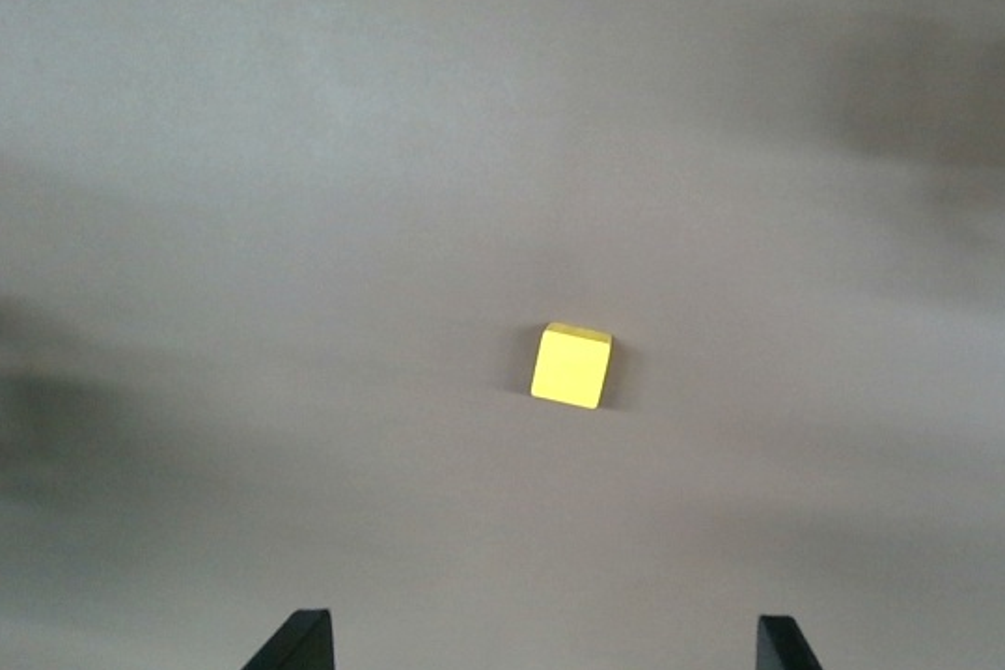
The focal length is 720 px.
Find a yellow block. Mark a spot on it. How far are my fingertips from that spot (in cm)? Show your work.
Where the fingertips would meet: at (552, 633), depth ≈ 16.4 cm
Yellow block: at (577, 353), depth ≈ 51.5 cm
Ahead = object depth − fingertip depth = 51.5 − 16.4 = 35.1 cm
Right of the fingertips ≈ -0.5 cm
Down from the fingertips ≈ -7.2 cm
Total distance = √(ahead² + right² + down²) = √(35.1² + (-0.5)² + (-7.2)²) = 35.8 cm
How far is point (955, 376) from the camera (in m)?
0.556
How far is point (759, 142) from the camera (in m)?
0.527
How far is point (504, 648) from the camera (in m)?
0.615
